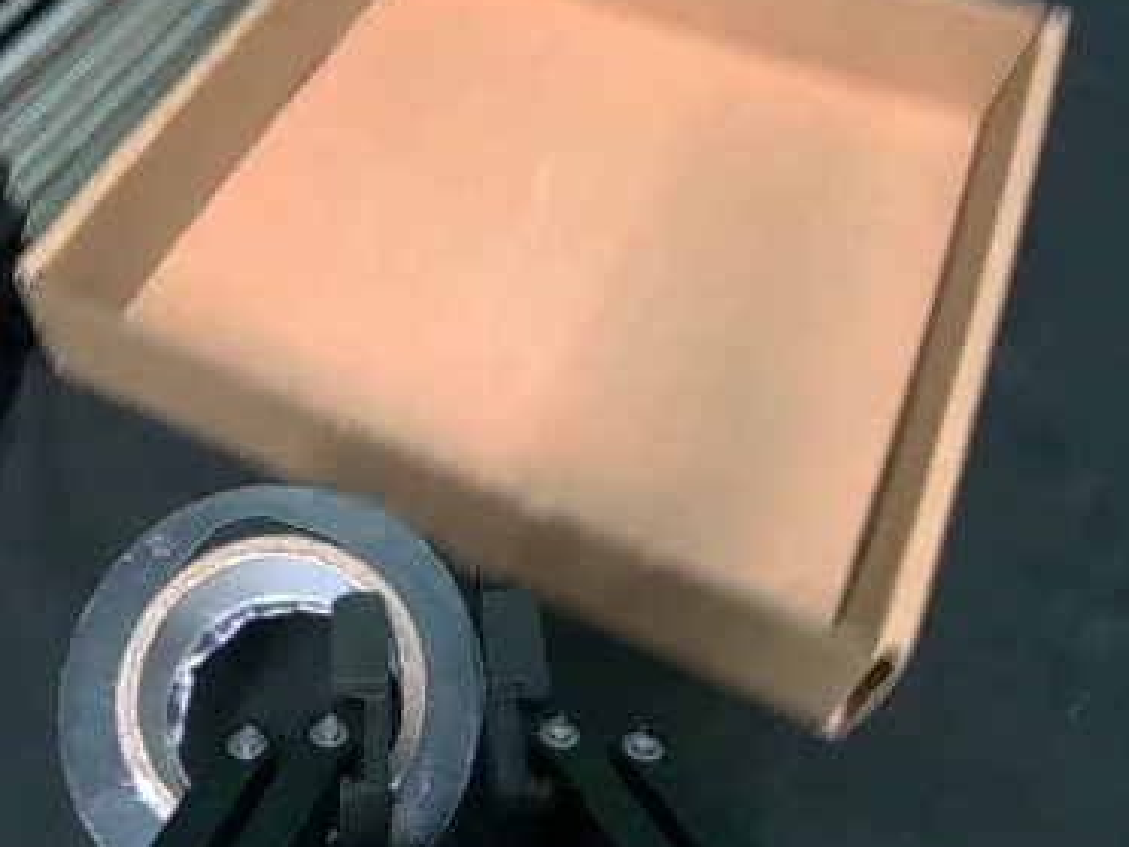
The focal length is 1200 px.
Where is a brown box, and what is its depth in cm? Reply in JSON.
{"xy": [572, 226], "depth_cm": 32.9}
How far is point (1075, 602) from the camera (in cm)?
25.7
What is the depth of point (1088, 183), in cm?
33.6
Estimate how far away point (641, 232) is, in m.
0.33
